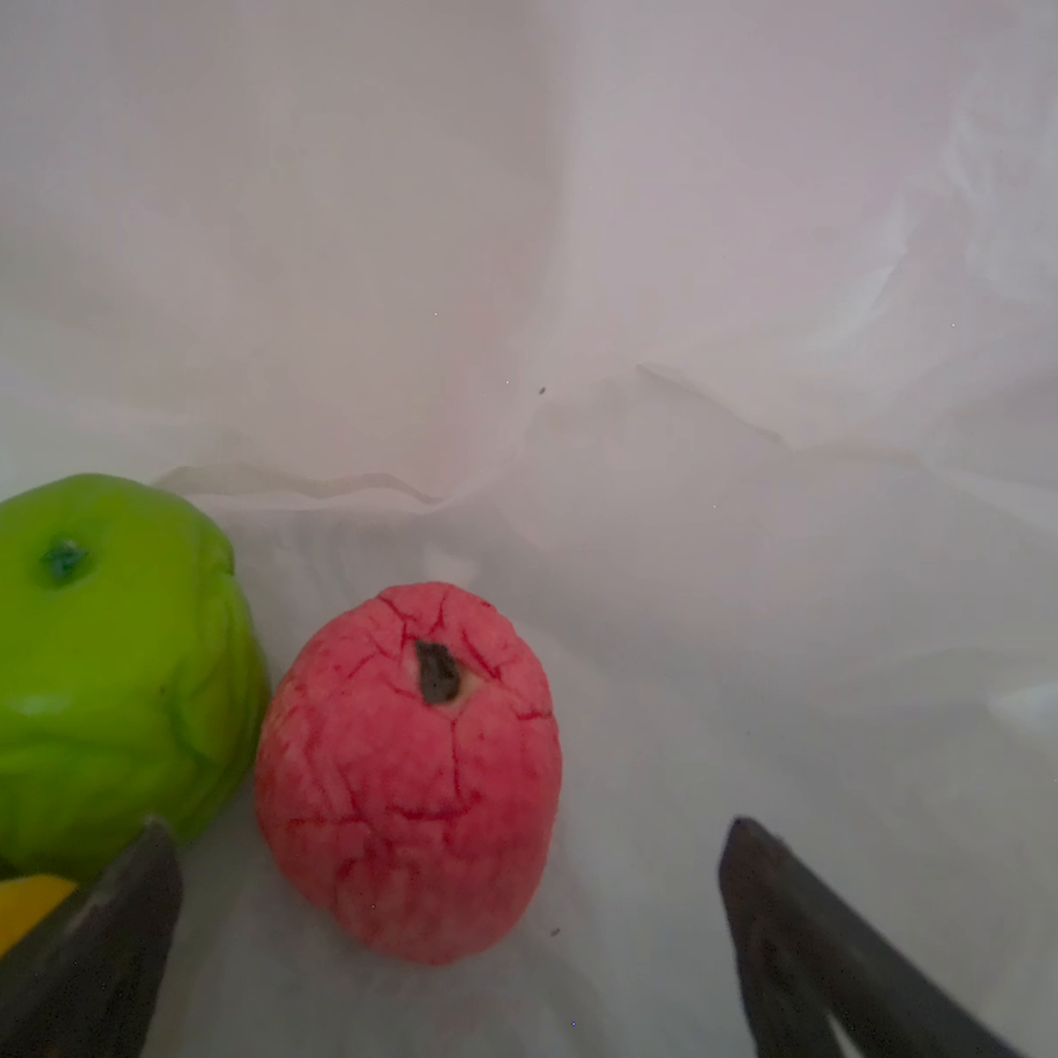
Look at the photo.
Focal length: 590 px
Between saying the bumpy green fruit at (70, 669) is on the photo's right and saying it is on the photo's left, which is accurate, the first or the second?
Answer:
The second.
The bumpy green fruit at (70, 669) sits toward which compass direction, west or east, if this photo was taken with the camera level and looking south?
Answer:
East.
